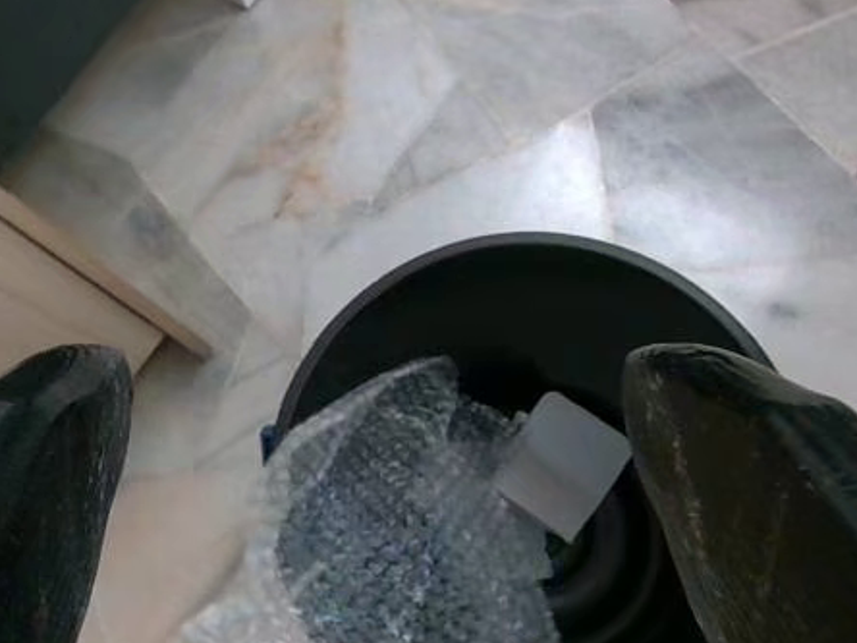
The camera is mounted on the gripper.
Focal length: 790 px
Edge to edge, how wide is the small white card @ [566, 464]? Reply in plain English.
I'd put it at 8.7 centimeters.

